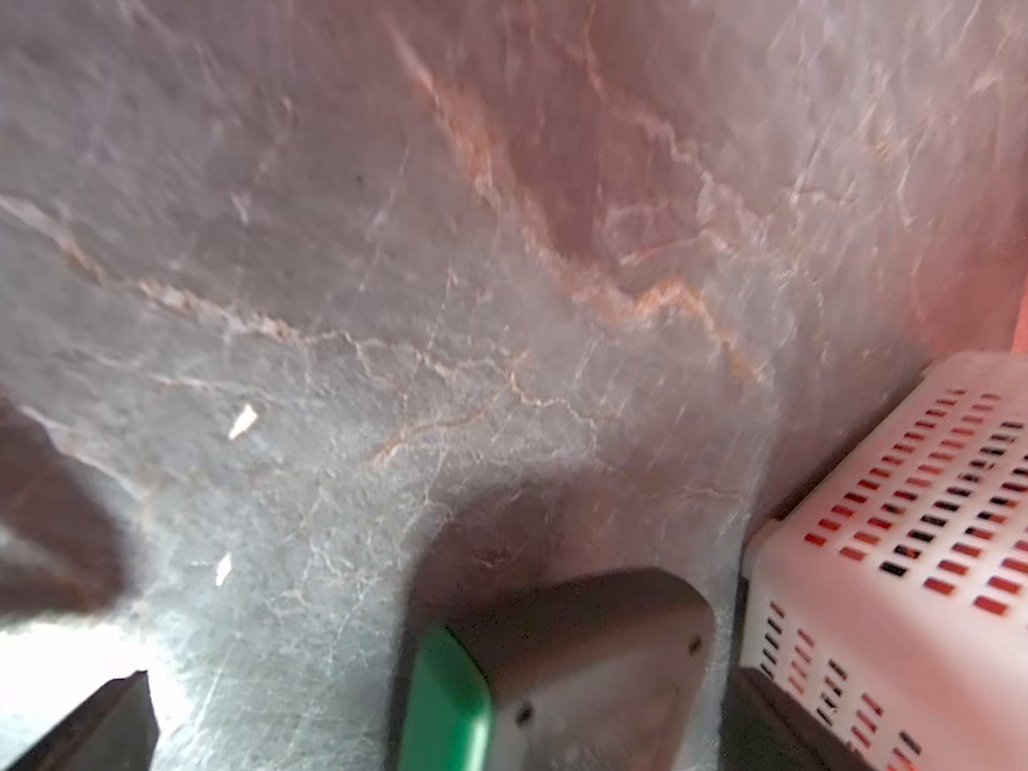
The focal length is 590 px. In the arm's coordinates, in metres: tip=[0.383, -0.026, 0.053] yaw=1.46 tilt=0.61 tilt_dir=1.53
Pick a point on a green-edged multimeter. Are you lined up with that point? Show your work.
Green-edged multimeter: pixel (553, 687)
Spot straight below the gripper: (324, 552)
Offset right in the image ≈ 0.034 m
Offset up in the image ≈ -0.025 m
Image right, in the arm's axes = (cos(yaw), sin(yaw)) = (cos(1.46), sin(1.46)) = (0.111, 0.994)
Image up, in the arm's axes = (-sin(yaw), cos(yaw)) = (-0.994, 0.111)
Move = offset right * image right + offset up * image up = 0.034 * (0.111, 0.994) + (-0.025) * (-0.994, 0.111) = (0.029, 0.031) m
Target = tip + move = (0.383, -0.026) + (0.029, 0.031) = (0.412, 0.005) m
Distance to move = sqrt(0.029^2 + 0.031^2) = 0.042 m
Lined up (within 0.02 m)? 0.042 >= 0.02, so no
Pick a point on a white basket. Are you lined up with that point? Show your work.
White basket: pixel (967, 581)
Spot straight below the gripper: (324, 552)
Offset right in the image ≈ 0.202 m
Offset up in the image ≈ -0.062 m
Image right, in the arm's axes = (cos(yaw), sin(yaw)) = (cos(1.46), sin(1.46)) = (0.111, 0.994)
Image up, in the arm's axes = (-sin(yaw), cos(yaw)) = (-0.994, 0.111)
Move = offset right * image right + offset up * image up = 0.202 * (0.111, 0.994) + (-0.062) * (-0.994, 0.111) = (0.084, 0.194) m
Target = tip + move = (0.383, -0.026) + (0.084, 0.194) = (0.467, 0.168) m
Distance to move = sqrt(0.084^2 + 0.194^2) = 0.211 m
Lined up (within 0.02 m)? 0.211 >= 0.02, so no
